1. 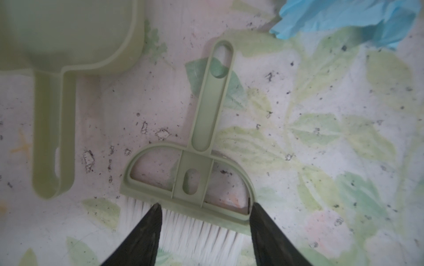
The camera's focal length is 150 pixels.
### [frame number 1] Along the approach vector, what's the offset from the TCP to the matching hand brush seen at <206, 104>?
0.047 m.

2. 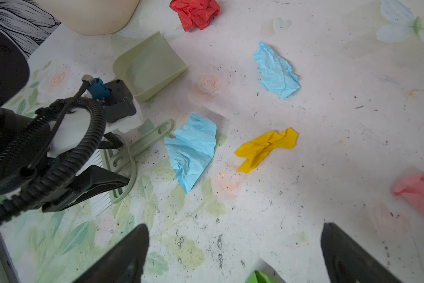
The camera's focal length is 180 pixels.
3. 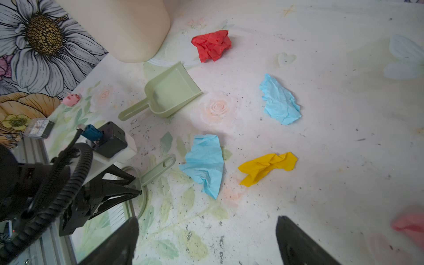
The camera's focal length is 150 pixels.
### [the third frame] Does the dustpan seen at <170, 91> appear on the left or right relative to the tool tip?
Left.

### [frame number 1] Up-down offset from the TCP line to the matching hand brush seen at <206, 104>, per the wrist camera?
Up by 0.053 m.

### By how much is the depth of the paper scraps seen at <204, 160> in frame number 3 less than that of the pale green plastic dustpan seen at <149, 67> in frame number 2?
0.098 m.

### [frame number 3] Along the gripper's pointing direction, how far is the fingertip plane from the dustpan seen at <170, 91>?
0.312 m.

